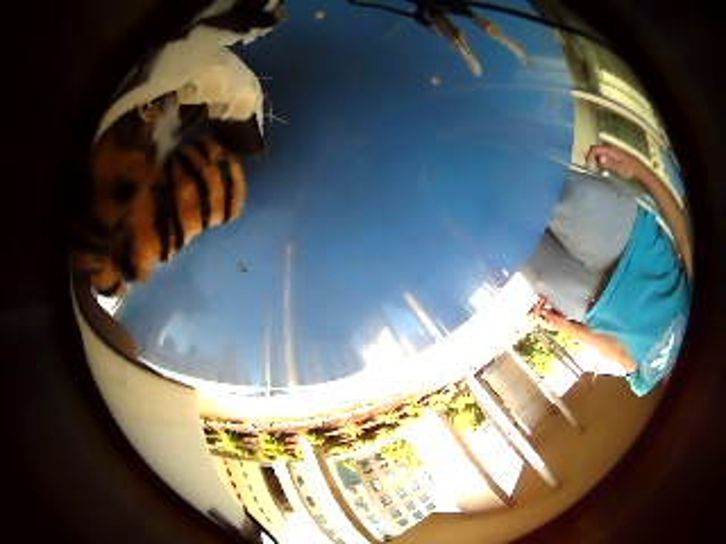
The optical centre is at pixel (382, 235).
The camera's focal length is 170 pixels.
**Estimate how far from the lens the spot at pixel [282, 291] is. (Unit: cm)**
11.6 centimeters

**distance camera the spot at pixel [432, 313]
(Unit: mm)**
227 millimeters

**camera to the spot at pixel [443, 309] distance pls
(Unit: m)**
0.236 meters

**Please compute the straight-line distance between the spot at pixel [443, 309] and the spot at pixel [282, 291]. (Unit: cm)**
21.4 centimeters

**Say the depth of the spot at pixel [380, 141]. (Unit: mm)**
91 millimeters

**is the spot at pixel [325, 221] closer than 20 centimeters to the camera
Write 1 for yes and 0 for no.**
1

